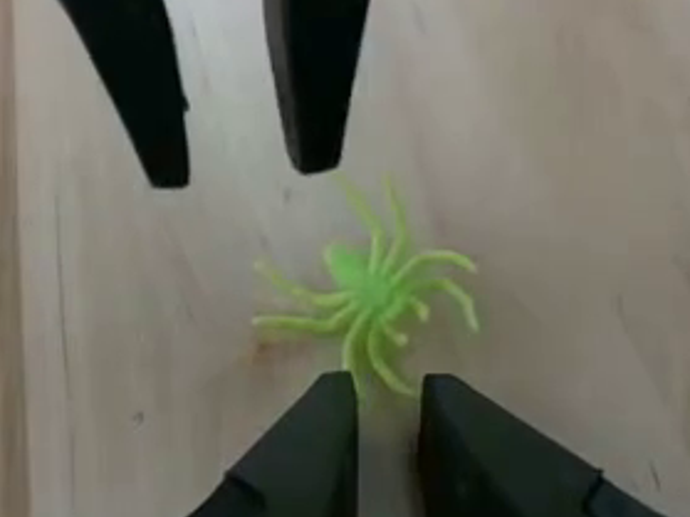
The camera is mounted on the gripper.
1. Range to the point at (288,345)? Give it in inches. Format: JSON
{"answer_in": 4.6}
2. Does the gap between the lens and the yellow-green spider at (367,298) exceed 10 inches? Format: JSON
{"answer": false}
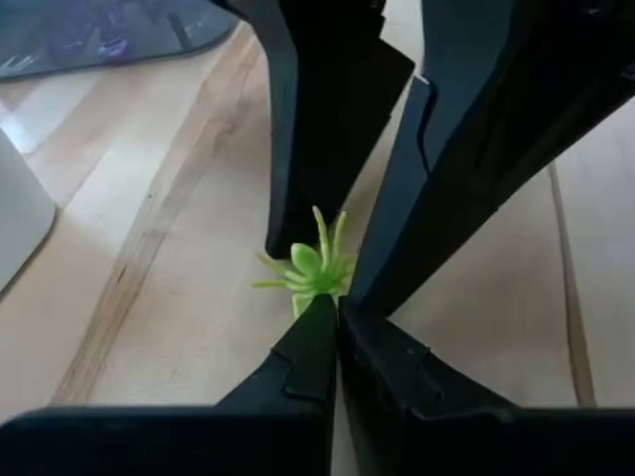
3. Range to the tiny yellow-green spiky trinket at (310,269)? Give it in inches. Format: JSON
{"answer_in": 4.6}
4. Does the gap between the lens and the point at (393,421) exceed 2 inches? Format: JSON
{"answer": true}
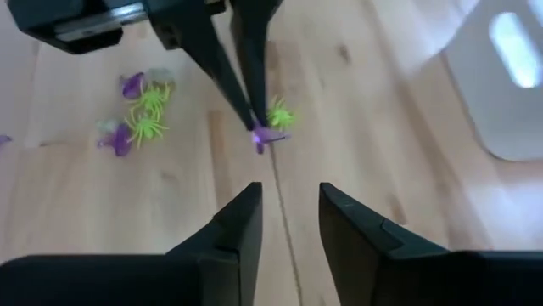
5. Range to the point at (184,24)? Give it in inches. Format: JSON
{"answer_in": 5.4}
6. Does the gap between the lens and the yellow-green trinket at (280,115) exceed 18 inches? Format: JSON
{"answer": false}
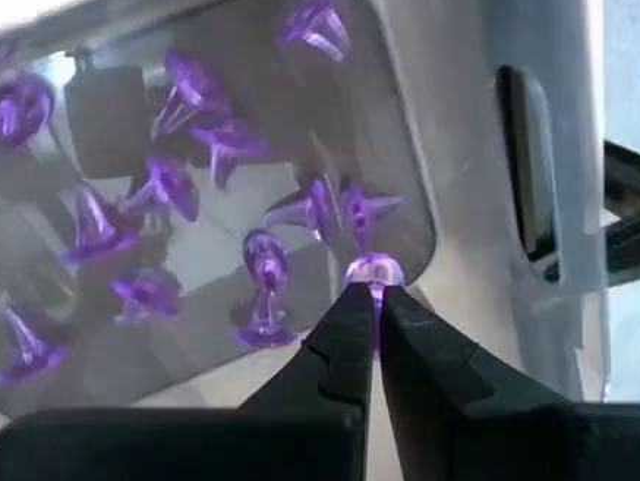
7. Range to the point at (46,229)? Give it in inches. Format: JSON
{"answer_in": 5.9}
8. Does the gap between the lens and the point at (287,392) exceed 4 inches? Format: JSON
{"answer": false}
